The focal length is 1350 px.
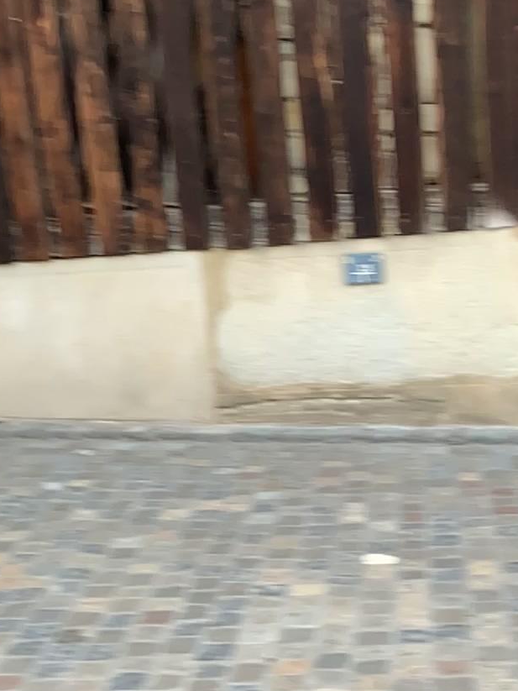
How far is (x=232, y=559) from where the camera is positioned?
4.02 meters

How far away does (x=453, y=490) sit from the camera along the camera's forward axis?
14.9ft

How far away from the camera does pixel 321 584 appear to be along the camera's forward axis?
376cm

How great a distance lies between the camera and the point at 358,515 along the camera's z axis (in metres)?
4.35

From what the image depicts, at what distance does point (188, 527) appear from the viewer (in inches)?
170
